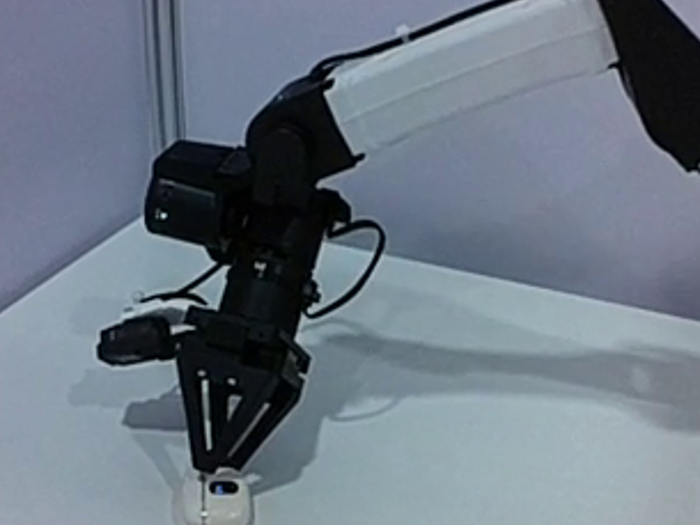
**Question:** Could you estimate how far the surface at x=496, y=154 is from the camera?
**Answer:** 799 mm.

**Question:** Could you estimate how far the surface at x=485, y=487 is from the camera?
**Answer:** 528 mm.

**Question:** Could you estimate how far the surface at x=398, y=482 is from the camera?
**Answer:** 532 mm.

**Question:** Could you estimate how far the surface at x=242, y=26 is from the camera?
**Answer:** 843 mm.

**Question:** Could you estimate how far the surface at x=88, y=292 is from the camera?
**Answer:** 746 mm.

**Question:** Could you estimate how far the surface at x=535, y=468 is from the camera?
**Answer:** 543 mm.

